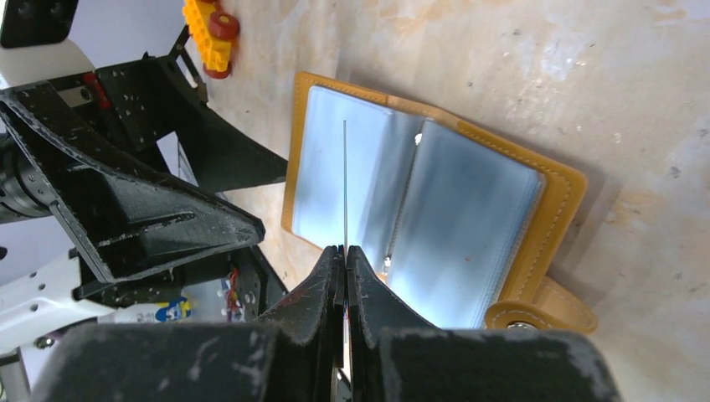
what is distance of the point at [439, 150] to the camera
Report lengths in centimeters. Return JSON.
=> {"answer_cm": 15.8}
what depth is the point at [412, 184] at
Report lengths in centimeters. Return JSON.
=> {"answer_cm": 17.7}
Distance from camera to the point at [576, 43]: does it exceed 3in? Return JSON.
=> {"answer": true}
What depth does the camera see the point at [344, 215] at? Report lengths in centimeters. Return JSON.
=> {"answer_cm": 20.4}
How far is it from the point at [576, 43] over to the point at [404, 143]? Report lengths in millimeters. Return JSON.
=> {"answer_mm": 79}
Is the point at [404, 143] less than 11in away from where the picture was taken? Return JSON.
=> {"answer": true}
